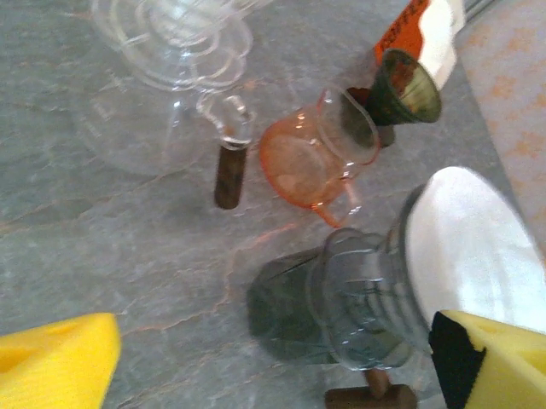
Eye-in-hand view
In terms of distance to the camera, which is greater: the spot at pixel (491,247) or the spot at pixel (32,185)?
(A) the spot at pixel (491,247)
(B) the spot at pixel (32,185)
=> (B)
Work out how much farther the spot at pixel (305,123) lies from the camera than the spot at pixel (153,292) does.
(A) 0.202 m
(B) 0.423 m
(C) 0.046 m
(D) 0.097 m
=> (D)
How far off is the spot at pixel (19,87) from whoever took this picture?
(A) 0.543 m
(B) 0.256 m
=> (B)
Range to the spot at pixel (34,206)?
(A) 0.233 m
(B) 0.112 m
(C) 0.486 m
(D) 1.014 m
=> (A)
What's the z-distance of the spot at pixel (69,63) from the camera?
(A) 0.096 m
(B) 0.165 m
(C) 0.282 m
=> (C)
